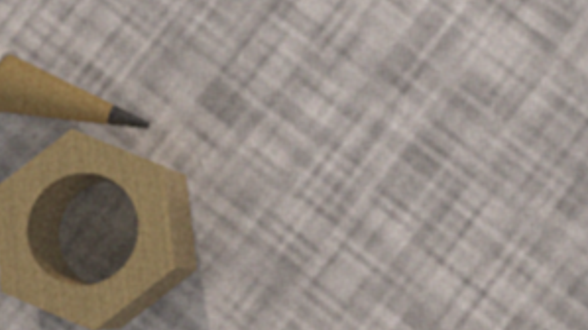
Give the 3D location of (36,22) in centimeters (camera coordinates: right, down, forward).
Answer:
(-6.1, -3.4, 30.4)

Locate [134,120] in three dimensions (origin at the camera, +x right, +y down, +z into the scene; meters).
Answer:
(-0.036, -0.010, 0.288)

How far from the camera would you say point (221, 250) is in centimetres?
29.1

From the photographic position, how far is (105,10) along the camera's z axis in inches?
11.87

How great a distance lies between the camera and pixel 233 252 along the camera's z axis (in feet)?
0.953

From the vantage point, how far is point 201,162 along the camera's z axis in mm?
294

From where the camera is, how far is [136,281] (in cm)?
27.2

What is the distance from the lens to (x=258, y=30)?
0.295 metres

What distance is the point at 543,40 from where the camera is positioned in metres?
0.284

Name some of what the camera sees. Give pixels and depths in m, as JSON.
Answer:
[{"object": "nut", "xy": [40, 222], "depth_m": 0.285}]

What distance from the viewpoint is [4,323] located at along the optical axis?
0.297 metres
